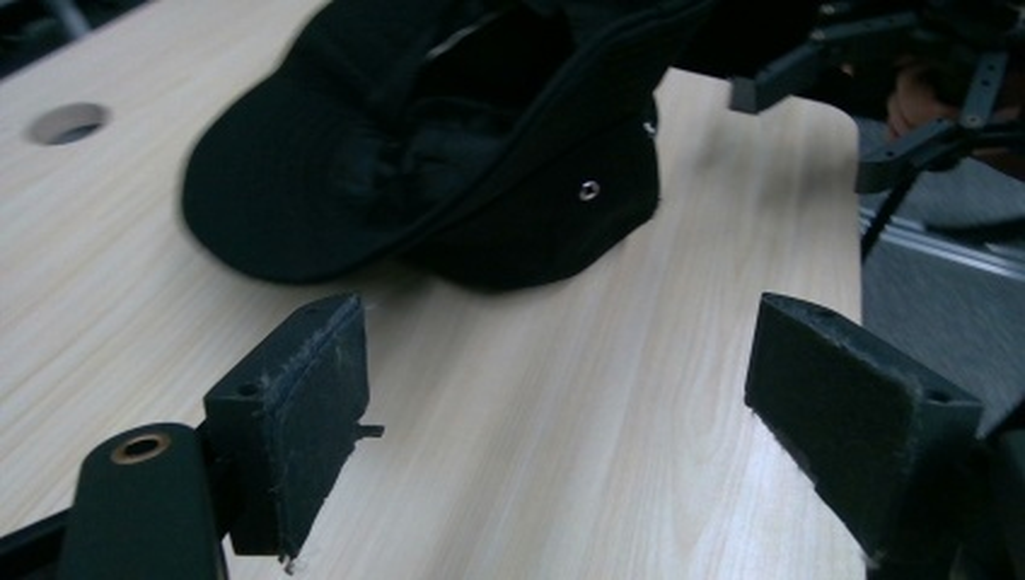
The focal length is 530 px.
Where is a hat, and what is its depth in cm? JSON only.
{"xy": [417, 141], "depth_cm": 34.1}
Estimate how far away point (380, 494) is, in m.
0.22
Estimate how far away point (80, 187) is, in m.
0.32
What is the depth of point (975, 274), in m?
1.15
